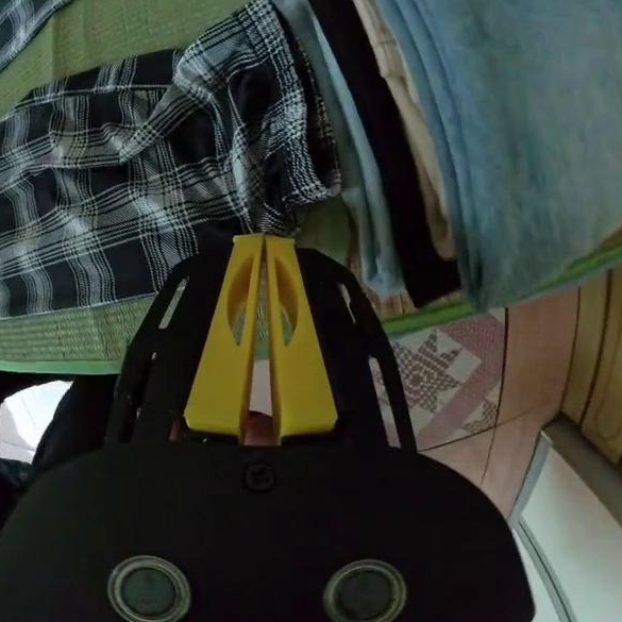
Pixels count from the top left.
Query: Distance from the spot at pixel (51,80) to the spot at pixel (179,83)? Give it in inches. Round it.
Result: 7 in
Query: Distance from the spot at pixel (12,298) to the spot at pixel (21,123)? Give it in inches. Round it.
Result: 7 in
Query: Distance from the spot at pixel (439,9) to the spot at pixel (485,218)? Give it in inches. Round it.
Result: 3 in
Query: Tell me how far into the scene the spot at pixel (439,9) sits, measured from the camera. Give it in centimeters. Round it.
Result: 7 cm
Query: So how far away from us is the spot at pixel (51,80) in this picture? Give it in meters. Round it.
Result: 0.15 m
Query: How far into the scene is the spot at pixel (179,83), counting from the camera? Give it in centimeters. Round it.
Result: 14 cm
